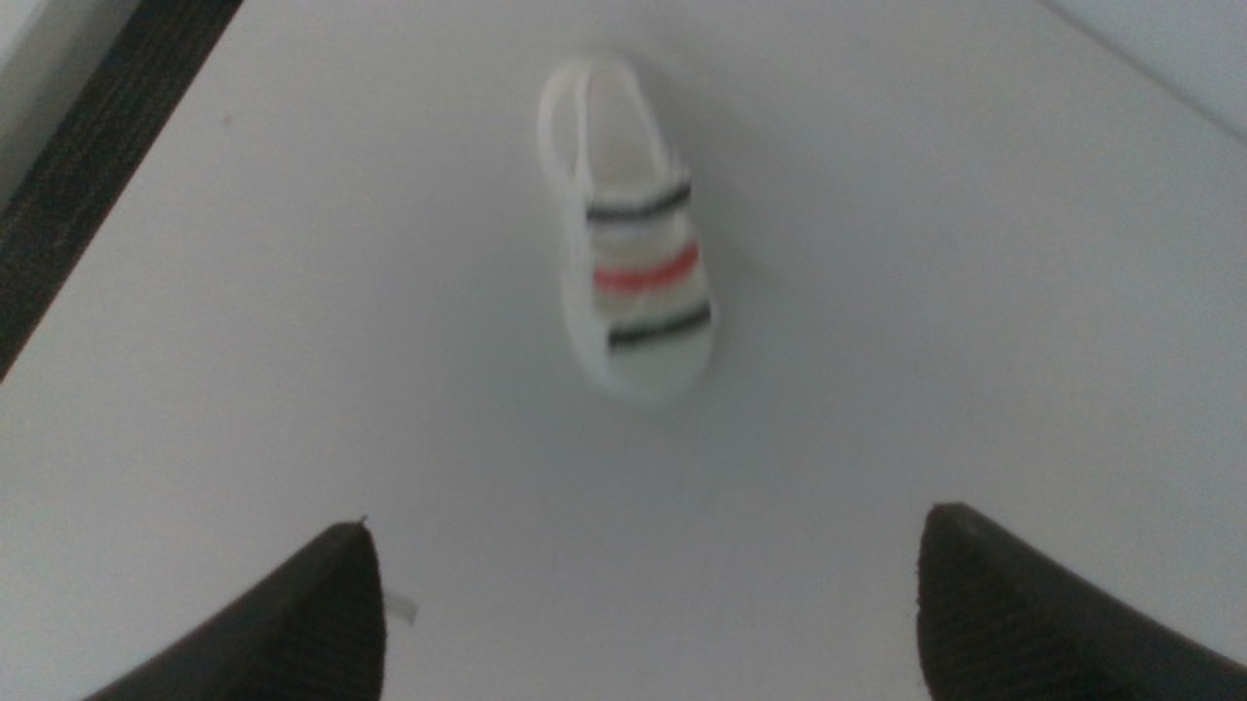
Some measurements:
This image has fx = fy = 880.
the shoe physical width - 5.2 cm
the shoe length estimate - 13.8 cm
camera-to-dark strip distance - 32.5 cm
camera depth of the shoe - 33.7 cm
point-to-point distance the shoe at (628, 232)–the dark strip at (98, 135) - 19.8 cm
